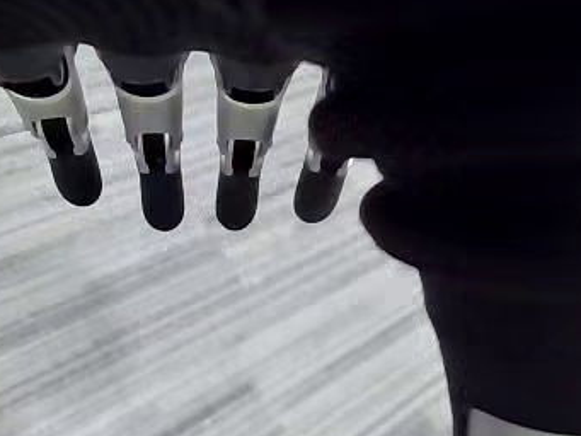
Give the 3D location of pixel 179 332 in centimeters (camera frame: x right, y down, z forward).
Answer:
(-13.6, 14.1, 61.0)

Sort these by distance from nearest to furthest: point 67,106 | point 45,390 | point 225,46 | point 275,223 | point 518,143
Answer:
point 518,143 < point 225,46 < point 67,106 < point 45,390 < point 275,223

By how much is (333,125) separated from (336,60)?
0.010 metres

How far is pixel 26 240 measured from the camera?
22.84 inches

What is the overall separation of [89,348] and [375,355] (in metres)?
0.379

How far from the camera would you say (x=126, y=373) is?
0.564 m

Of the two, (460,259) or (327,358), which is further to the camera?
(327,358)

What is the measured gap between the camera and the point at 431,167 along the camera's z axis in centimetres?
6.2

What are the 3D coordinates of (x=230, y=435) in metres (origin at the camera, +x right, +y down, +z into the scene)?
(-0.071, 0.259, 0.582)

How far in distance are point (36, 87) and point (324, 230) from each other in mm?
645

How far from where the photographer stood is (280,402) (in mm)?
623

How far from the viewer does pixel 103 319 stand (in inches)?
22.81

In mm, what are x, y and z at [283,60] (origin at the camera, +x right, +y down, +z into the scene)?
(-1, -22, 77)

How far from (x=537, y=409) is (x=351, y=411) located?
0.633 m

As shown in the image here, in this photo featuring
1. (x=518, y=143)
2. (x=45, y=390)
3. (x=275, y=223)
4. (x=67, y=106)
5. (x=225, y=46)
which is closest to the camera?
(x=518, y=143)

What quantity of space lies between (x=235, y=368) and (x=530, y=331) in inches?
23.25

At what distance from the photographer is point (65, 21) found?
74 mm

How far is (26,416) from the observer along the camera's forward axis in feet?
1.655

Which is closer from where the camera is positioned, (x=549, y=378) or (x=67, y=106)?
(x=549, y=378)

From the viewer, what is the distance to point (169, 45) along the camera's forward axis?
7.6cm

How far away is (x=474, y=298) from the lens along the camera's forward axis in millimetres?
65

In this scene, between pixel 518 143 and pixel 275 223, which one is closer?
pixel 518 143

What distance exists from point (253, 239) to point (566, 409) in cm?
64.6
